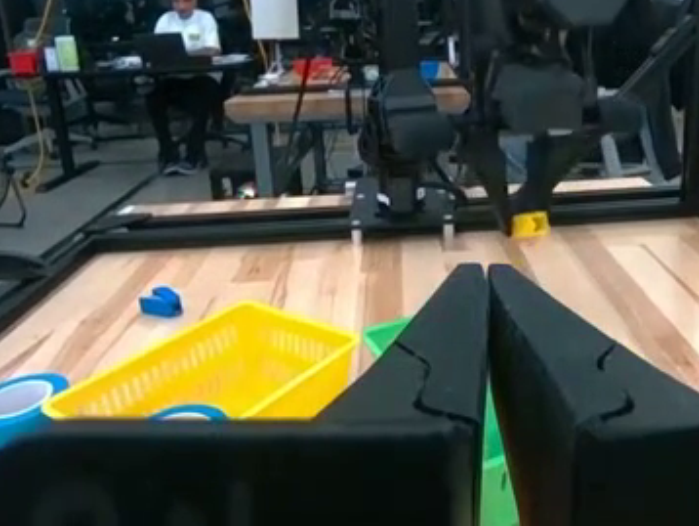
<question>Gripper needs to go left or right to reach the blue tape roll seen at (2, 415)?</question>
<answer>Going by the photo, left.</answer>
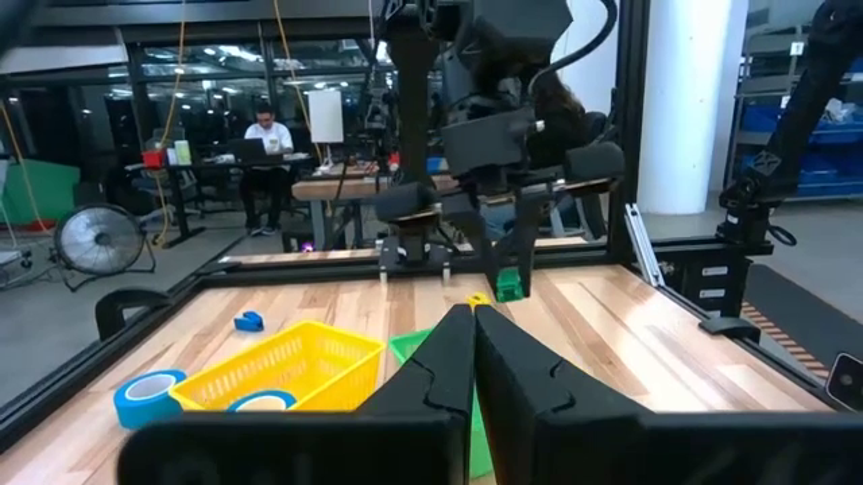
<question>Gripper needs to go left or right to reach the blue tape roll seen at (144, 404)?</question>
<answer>Going by the photo, left.</answer>
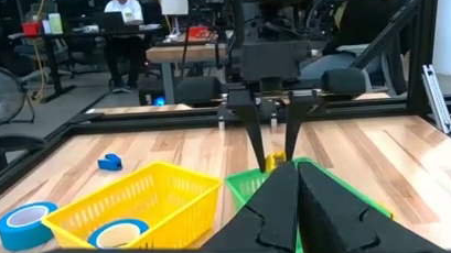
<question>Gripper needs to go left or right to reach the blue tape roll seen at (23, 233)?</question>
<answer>Going by the photo, left.</answer>
